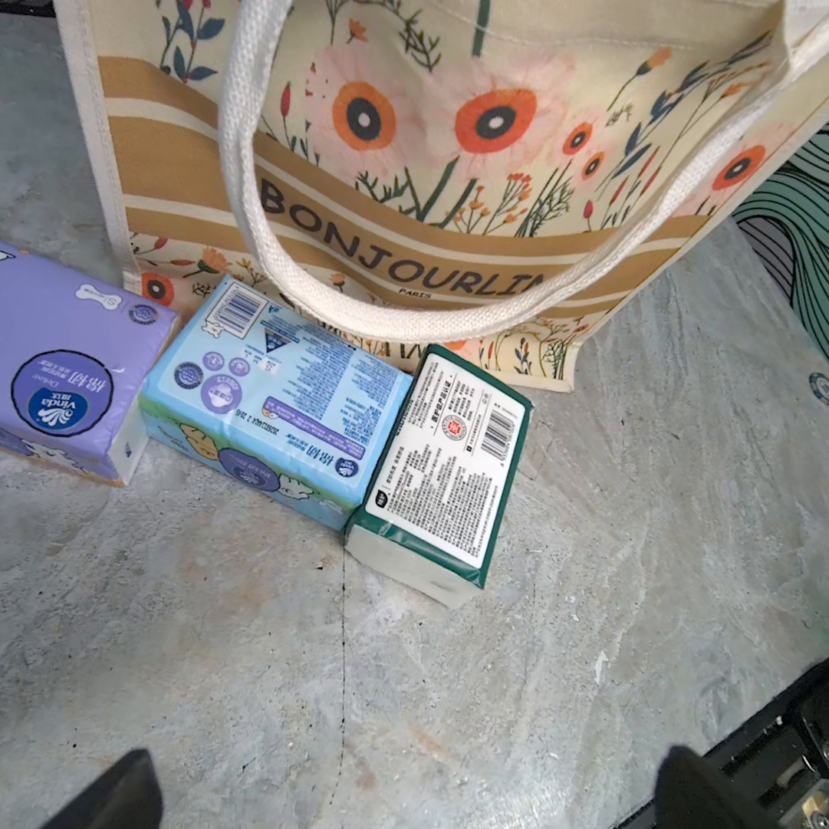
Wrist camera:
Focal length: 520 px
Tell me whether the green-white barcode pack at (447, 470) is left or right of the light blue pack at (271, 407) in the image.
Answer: right
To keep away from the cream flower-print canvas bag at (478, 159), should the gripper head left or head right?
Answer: left
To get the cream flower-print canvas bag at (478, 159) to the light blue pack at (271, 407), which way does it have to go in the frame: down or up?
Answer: down
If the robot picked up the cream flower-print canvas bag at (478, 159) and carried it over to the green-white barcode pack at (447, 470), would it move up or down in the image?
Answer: down
